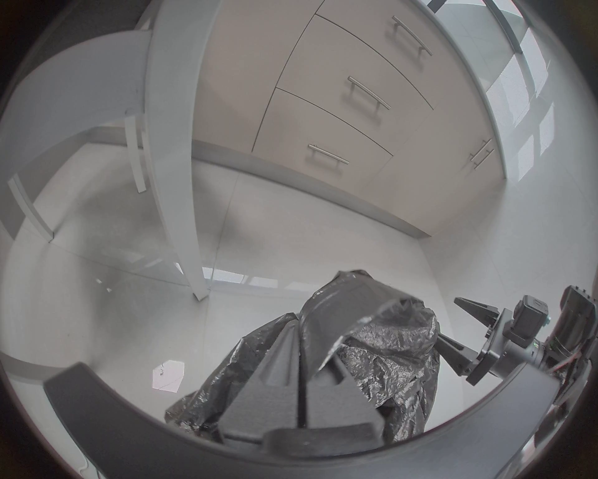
Depth difference? the surface at column 354, row 154 vs. the surface at column 216, row 319.
Around 20.2 centimetres

Along the optical axis, what's the offset from the surface at column 348, row 146 to the surface at column 426, row 303?
Around 21.9 centimetres

The surface at column 288, row 99 further away than the surface at column 166, row 193?
Yes

Let me know the depth of the surface at column 395, row 233.
Around 93.3 centimetres

Now find how far the surface at column 288, row 99 is from the surface at column 348, row 146.
Around 24.2 centimetres

